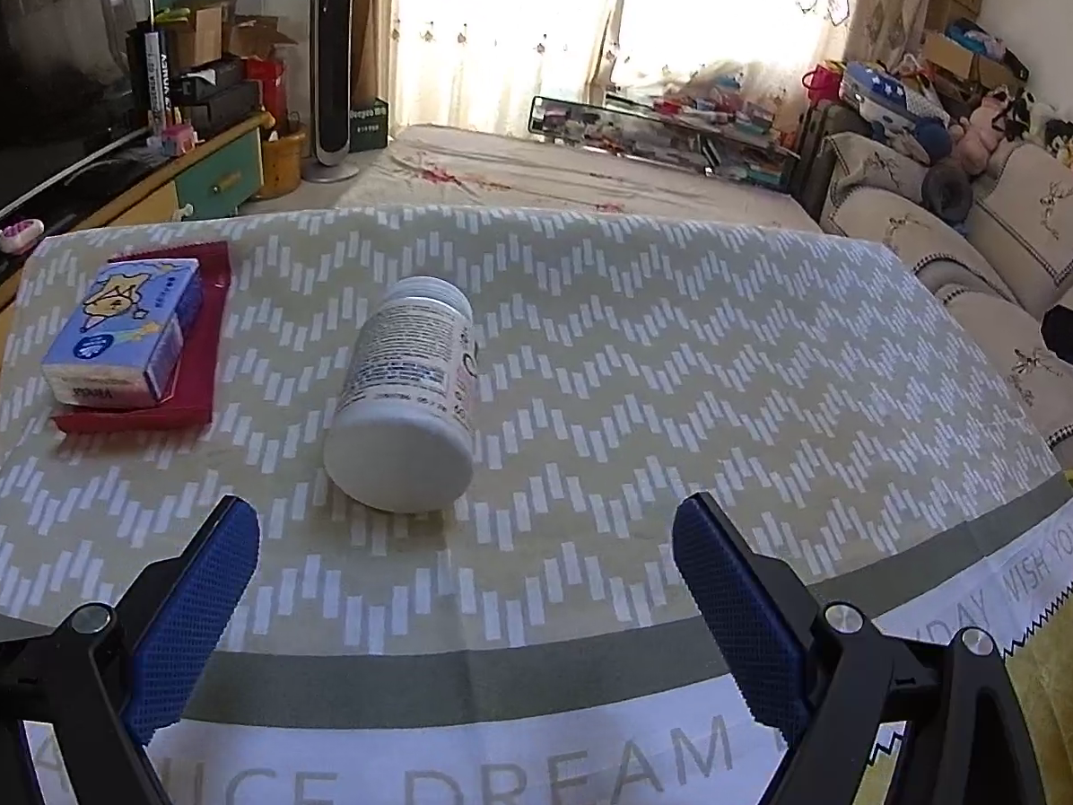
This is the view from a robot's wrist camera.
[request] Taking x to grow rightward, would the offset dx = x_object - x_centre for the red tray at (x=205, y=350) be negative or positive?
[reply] negative
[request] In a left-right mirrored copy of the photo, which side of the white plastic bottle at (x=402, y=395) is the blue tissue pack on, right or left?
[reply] right
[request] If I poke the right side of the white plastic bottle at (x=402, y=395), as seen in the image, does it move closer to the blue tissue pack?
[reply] yes
